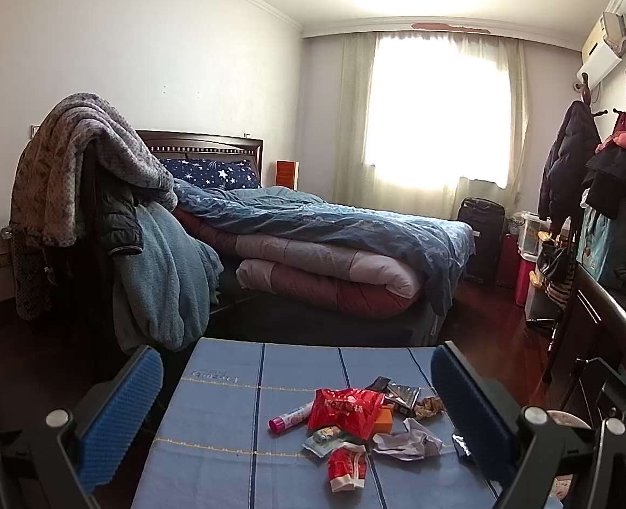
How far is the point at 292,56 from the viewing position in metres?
3.37

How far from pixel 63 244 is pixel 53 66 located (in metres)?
1.70

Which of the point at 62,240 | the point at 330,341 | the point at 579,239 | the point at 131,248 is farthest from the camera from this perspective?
the point at 579,239

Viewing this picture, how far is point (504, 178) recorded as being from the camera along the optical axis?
9.128 feet

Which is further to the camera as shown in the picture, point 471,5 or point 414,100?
point 414,100

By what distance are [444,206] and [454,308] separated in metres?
1.28

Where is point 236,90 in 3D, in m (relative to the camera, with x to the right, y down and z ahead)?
(-0.711, -1.538, 2.779)

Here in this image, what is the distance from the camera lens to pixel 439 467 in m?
0.39

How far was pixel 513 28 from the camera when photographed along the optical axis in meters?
2.23

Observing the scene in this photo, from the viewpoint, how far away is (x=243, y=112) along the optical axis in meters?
2.94

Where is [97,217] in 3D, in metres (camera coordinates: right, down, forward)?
(-0.473, -0.080, 0.615)

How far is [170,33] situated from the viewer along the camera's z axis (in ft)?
6.49

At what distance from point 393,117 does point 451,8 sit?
1362 millimetres

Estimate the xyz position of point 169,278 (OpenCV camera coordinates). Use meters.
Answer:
(-0.349, 0.060, 0.751)

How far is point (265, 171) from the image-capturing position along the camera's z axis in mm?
3429

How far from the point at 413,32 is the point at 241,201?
8.811ft

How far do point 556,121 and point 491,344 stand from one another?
2.32 meters

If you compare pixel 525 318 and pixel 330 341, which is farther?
pixel 525 318

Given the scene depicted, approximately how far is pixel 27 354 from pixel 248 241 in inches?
50.52

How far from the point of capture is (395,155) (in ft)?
10.79

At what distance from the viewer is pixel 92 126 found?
1.723 feet

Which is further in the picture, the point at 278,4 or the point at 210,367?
the point at 278,4

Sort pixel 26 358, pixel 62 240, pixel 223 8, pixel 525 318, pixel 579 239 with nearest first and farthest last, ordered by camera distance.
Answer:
pixel 62 240 → pixel 26 358 → pixel 579 239 → pixel 525 318 → pixel 223 8
